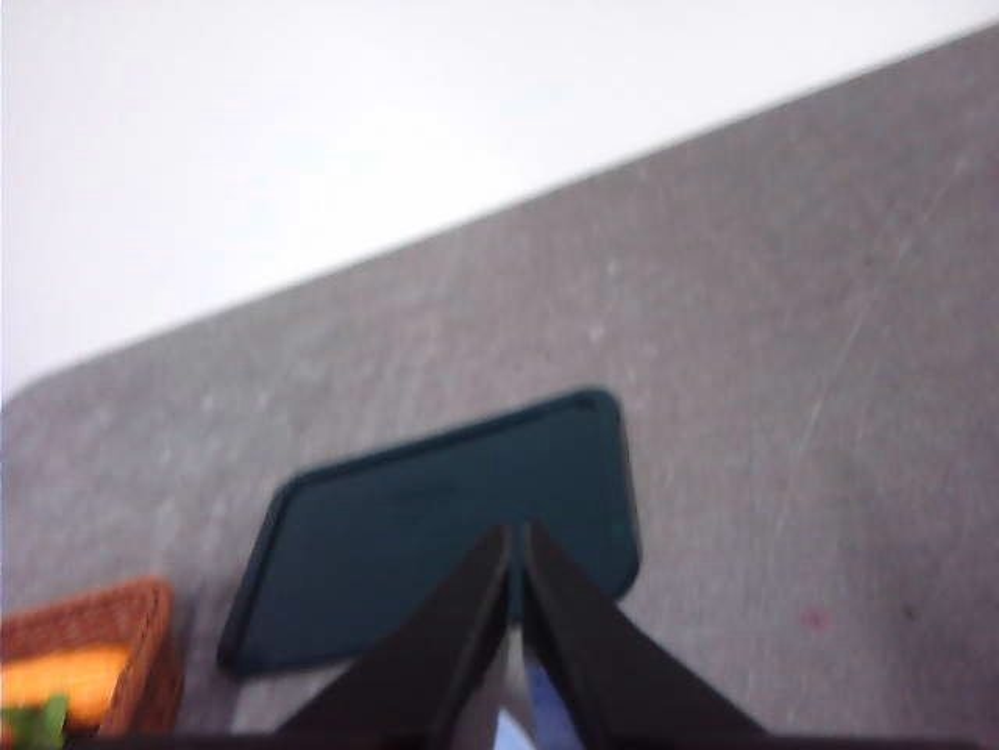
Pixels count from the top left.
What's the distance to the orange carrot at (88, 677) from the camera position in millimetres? 397 mm.
